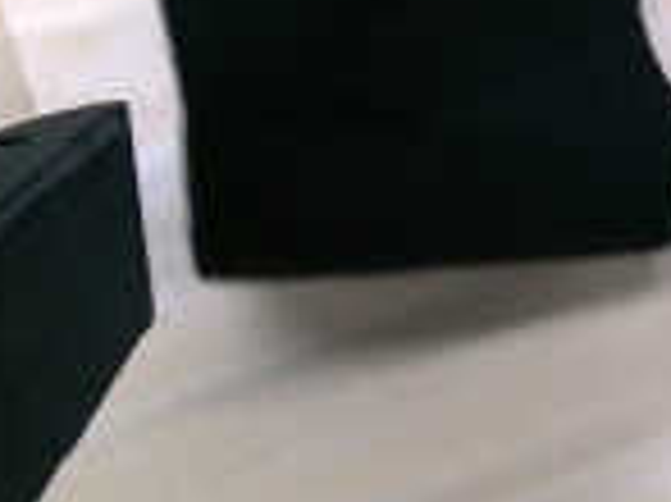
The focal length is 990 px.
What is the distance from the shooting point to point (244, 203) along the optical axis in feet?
0.534

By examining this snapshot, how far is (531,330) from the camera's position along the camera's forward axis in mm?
180

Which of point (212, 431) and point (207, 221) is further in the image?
point (212, 431)

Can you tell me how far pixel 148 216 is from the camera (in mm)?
194

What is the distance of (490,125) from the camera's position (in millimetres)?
161

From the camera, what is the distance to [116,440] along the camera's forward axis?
0.188m

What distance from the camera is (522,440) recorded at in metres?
0.177

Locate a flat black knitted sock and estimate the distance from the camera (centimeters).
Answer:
(422,43), 16.7 centimeters

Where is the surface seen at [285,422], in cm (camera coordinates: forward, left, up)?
(18.4, 0.8, -3.0)

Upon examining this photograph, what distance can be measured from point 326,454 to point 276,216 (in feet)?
0.150

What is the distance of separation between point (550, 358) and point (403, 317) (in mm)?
28

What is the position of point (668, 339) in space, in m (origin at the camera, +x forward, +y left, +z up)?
(0.175, -0.061, -0.017)

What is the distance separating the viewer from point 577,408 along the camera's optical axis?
0.176 metres

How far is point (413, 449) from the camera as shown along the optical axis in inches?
7.07

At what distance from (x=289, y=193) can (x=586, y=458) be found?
7.0 cm

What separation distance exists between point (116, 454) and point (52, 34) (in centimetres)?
8.1

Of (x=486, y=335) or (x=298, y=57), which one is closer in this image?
(x=298, y=57)
